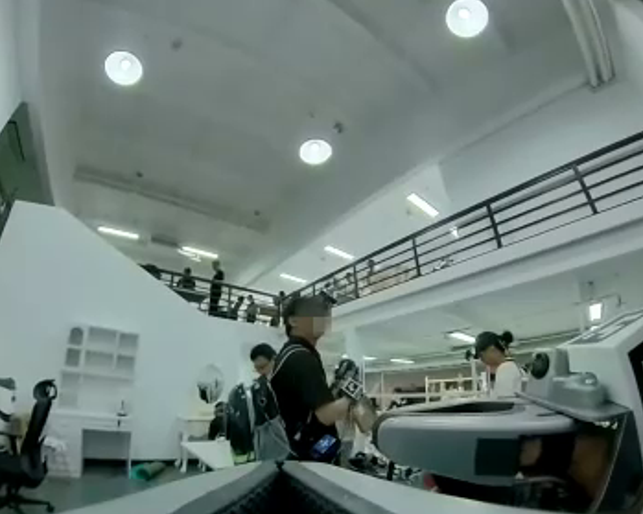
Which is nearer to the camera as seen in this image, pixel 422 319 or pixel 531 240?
pixel 531 240

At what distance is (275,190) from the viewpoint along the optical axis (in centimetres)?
764.8

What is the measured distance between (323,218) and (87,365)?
22.649 ft

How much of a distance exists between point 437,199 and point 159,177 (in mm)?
7607

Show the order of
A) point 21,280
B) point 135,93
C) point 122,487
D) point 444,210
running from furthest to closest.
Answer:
point 444,210, point 135,93, point 21,280, point 122,487

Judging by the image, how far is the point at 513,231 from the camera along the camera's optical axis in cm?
426.5

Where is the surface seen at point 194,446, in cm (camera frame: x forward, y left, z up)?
(158.7, 92.3, -137.2)

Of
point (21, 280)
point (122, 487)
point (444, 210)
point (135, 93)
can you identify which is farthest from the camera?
point (444, 210)

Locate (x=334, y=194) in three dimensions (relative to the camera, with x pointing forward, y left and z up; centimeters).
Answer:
(766.4, -35.3, 167.6)

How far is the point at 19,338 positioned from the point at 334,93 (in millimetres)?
6818

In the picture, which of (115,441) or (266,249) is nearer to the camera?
(115,441)

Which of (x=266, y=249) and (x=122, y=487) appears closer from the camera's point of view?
(x=122, y=487)

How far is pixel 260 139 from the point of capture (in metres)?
6.284

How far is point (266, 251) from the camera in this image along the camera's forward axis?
9983mm

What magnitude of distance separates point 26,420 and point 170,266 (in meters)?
8.652

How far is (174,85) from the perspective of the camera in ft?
16.016

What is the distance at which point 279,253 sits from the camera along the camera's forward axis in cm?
965.9

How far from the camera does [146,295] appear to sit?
4.068 metres

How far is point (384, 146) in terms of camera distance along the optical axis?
6.465m

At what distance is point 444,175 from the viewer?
5.777m

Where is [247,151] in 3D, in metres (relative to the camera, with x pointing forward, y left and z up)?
(6.553, 1.673, 2.547)

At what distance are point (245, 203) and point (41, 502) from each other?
779.6cm

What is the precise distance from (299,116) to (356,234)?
4.388 m
